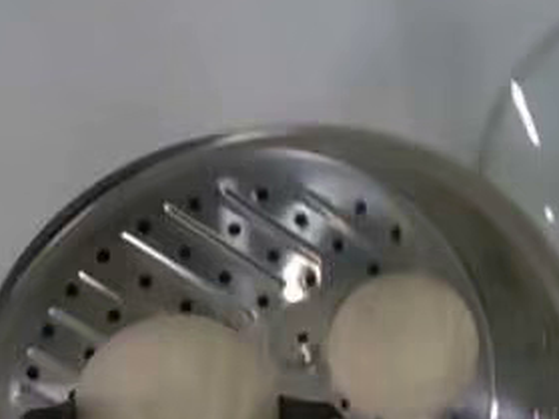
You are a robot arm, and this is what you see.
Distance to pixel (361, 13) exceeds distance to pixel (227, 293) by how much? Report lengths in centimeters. 16.5 cm
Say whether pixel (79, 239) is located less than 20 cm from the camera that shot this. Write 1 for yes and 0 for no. 0
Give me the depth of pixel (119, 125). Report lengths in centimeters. 45.7 cm
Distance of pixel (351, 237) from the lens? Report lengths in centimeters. 36.2 cm
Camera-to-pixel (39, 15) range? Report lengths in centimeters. 43.6 cm
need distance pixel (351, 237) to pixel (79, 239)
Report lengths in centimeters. 14.4 cm
